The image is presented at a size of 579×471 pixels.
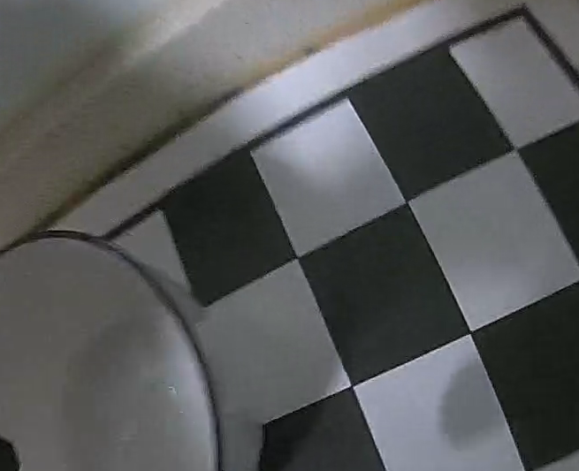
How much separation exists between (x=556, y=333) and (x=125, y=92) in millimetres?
165

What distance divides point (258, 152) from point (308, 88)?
0.102 ft

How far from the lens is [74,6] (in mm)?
150

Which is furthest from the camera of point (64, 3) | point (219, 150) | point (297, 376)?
point (219, 150)

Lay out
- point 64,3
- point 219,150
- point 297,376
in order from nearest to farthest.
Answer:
point 64,3
point 297,376
point 219,150

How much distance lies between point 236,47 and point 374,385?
12.6cm

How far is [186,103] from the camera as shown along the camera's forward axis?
210mm

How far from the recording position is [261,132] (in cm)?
20.2

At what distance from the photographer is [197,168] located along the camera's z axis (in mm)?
206

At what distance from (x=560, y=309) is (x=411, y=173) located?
0.065 meters

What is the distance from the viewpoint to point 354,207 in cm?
18.2

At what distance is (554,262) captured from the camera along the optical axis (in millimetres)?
157

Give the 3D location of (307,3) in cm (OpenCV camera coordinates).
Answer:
(0.7, -8.4, 18.2)

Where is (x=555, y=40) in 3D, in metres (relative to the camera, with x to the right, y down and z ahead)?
(0.096, -0.077, 0.176)

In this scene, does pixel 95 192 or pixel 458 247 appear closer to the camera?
pixel 458 247

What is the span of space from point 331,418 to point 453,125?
106mm

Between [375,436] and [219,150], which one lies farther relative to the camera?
[219,150]

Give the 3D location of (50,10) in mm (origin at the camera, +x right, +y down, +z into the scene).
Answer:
(-70, -73, 147)

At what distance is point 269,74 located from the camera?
208 millimetres

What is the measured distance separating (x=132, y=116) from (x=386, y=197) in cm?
9.9

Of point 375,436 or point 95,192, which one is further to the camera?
point 95,192

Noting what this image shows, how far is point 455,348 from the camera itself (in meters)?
0.160

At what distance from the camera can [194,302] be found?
0.625 feet
